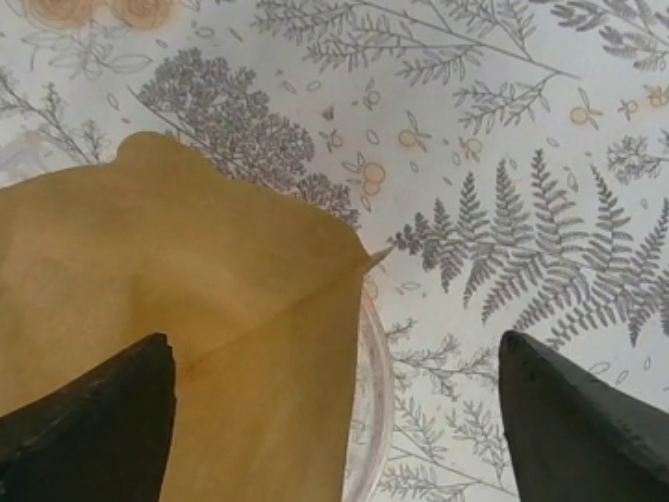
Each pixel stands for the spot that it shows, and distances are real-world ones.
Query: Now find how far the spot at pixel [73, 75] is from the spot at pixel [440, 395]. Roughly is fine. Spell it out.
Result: ten inches
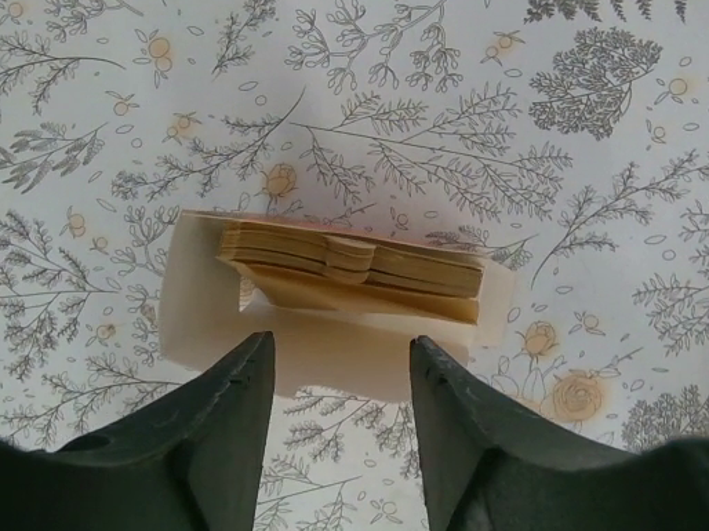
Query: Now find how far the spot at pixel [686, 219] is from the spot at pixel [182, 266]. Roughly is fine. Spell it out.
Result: ten inches
